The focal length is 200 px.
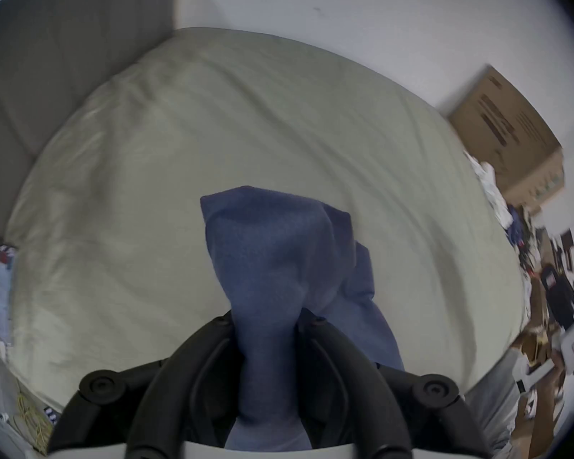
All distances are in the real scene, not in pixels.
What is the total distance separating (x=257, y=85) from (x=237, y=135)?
18.3 cm

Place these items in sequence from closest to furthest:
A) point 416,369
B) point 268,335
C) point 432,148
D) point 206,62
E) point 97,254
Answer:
1. point 268,335
2. point 97,254
3. point 416,369
4. point 206,62
5. point 432,148

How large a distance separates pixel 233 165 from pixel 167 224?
0.118 metres

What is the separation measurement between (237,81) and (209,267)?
0.391 metres

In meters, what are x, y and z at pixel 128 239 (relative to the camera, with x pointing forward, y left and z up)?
(0.185, 0.179, -0.013)

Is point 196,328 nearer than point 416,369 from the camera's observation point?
Yes

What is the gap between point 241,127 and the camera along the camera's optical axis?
29.6cm

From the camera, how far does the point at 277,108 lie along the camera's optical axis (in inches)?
13.53

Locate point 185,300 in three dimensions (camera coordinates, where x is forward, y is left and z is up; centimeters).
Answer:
(18.3, 10.3, -7.4)

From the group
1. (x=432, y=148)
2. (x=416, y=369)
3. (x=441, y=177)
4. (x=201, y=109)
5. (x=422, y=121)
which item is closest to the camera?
(x=416, y=369)

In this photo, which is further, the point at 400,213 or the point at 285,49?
the point at 285,49

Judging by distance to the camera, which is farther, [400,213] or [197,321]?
[400,213]

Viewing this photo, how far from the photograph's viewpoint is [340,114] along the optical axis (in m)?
0.398

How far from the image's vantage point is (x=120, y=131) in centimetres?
23.1

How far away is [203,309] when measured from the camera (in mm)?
185

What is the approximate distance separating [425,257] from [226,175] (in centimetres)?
34.6

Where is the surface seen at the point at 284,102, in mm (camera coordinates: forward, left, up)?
(359, 1, 255)

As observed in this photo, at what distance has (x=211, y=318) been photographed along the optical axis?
0.184m

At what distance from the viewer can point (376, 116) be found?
455 mm

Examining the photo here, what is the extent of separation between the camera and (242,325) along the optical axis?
0.092 meters

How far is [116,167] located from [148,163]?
0.051m

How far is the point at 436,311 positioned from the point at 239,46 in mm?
850

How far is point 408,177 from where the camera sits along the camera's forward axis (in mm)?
378
